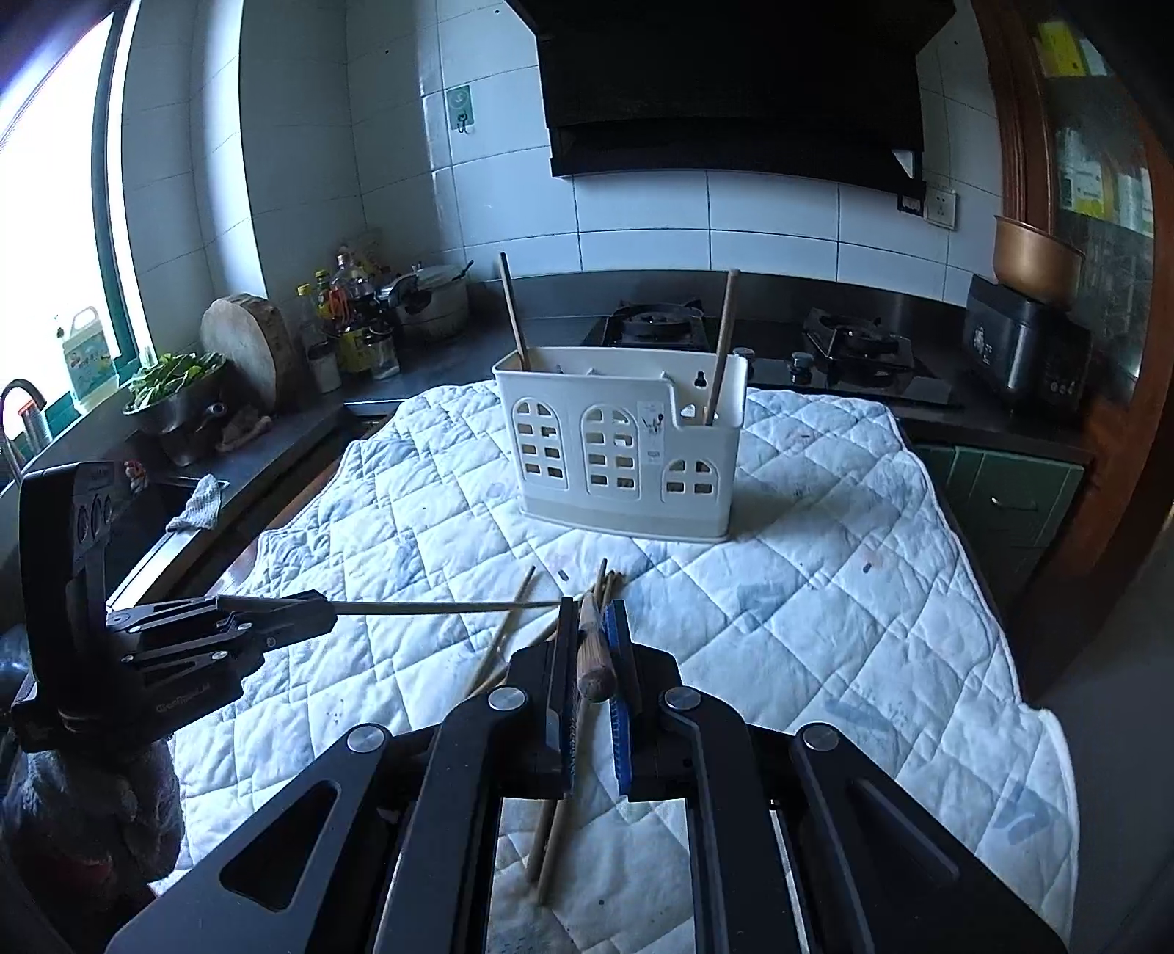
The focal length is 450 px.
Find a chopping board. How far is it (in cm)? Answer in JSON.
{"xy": [242, 326], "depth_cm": 67.8}
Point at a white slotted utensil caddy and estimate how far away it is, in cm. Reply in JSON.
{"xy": [613, 445], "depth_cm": 34.0}
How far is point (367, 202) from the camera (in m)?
1.025
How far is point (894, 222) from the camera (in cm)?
76.0
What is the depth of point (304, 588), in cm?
36.2
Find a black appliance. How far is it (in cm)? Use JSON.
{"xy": [829, 352], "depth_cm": 74.1}
